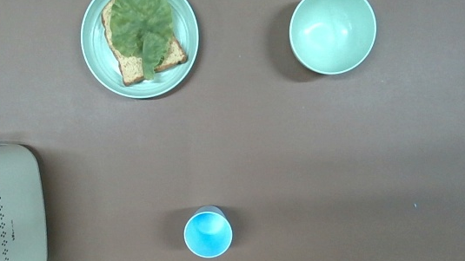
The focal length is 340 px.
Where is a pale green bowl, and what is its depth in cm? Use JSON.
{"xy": [333, 30], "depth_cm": 56.0}
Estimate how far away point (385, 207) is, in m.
0.610
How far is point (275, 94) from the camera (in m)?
0.590
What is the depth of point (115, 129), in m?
0.605
